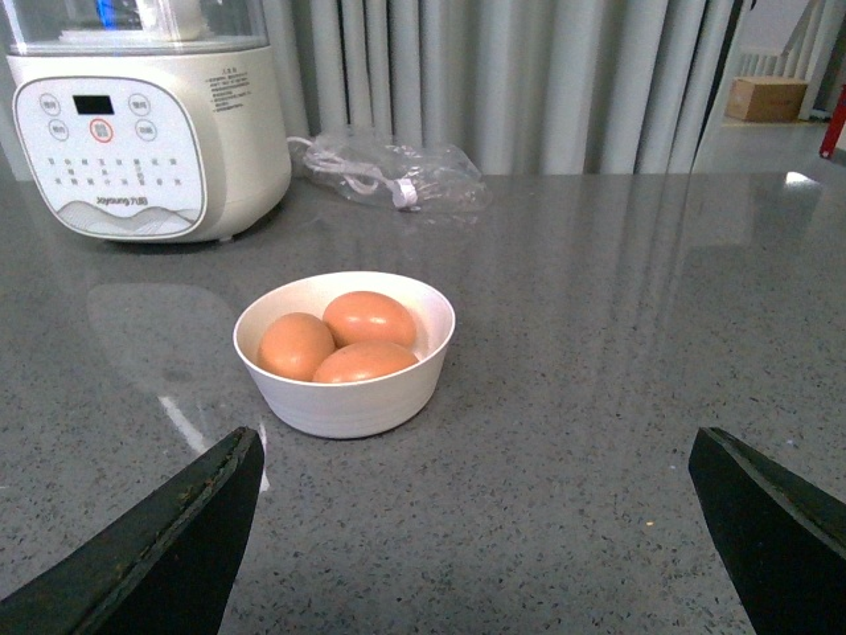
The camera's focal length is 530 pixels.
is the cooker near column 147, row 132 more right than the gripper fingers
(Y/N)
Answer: N
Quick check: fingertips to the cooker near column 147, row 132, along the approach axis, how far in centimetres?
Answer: 35.4
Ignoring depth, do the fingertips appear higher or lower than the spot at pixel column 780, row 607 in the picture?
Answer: higher
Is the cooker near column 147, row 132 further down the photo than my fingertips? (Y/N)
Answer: N
